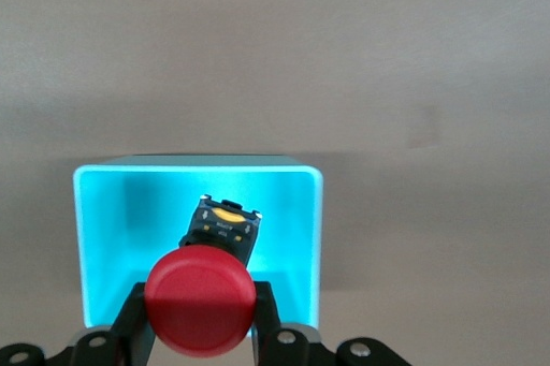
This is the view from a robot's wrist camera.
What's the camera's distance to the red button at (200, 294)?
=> Close to 13.6 centimeters.
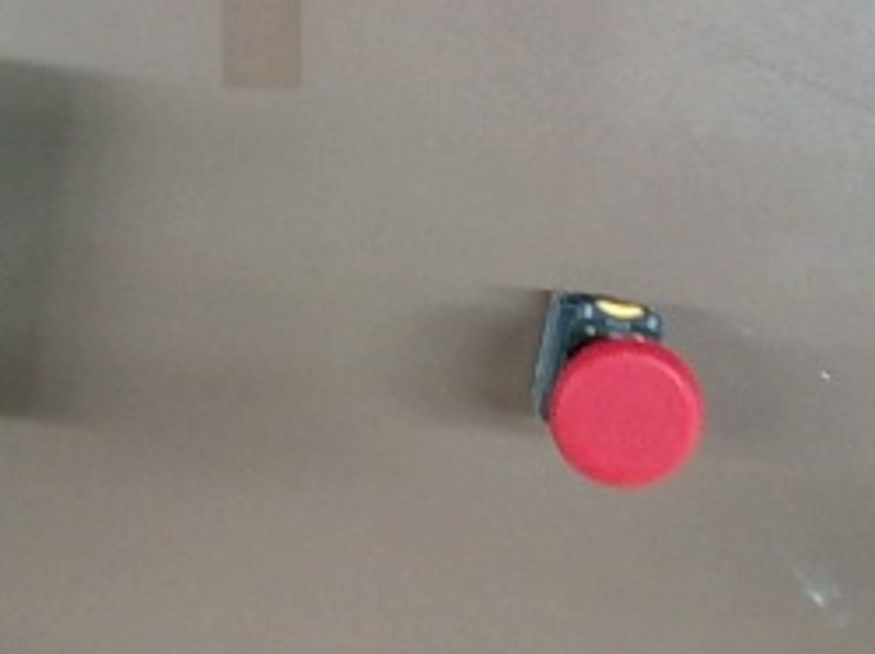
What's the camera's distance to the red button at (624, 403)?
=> Close to 34.1 centimeters.
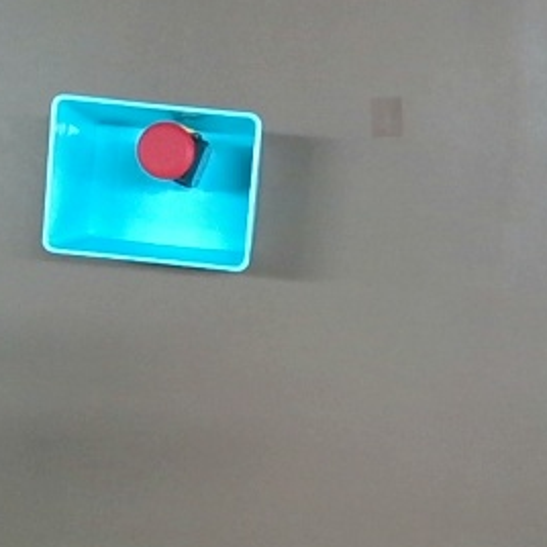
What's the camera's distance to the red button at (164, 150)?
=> Close to 52.8 centimeters.
